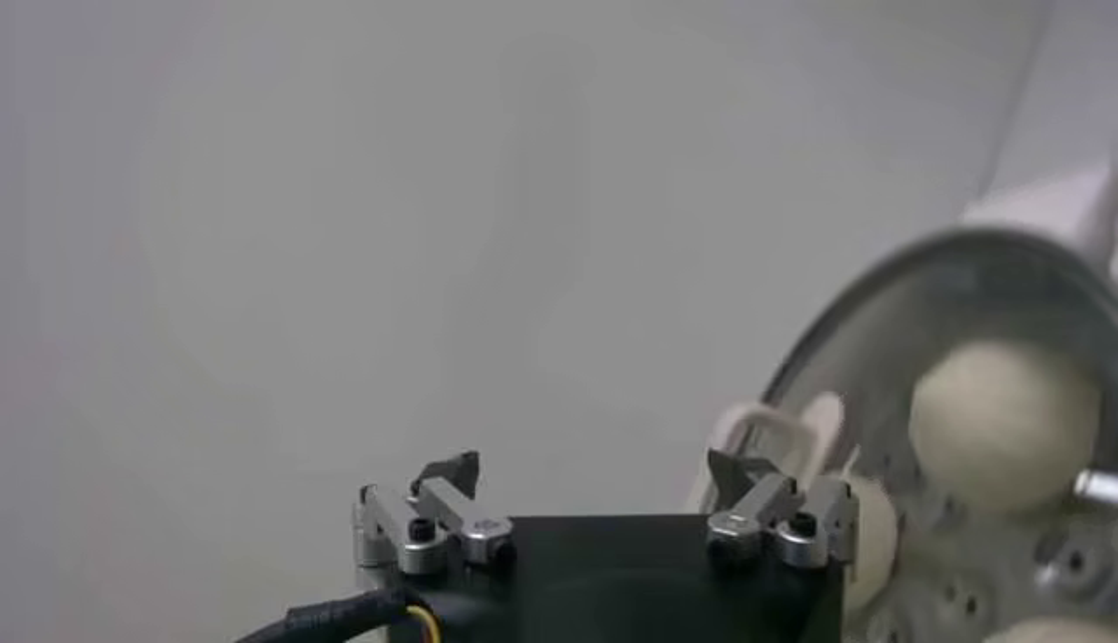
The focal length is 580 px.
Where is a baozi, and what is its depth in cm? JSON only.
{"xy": [996, 421], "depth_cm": 23.9}
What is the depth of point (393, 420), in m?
0.573
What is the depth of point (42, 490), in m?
0.550
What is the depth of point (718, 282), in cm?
59.2
